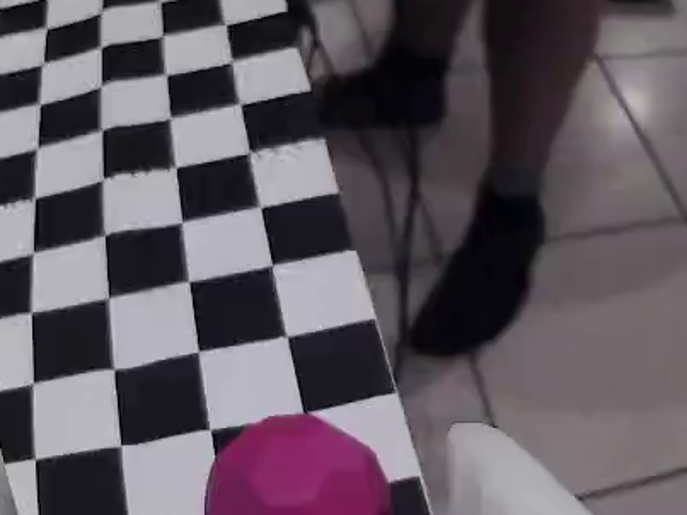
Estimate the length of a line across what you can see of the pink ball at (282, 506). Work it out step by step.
Physical size ≈ 3.2 cm
Edge pixels: (207, 506), (391, 506)
Size in pixels = 391 − 207 = 184 px
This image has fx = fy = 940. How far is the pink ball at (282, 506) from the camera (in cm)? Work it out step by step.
Depth = focal length × physical size ÷ size in pixels = 940 × 3.2 ÷ 184 = 16.3 cm
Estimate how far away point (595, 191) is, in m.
1.077
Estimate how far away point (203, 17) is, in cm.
28.5
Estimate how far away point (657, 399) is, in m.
0.904
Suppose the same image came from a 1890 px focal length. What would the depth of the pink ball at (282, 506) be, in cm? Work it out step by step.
Depth = focal length × physical size ÷ size in pixels = 1890 × 3.2 ÷ 184 = 32.9 cm
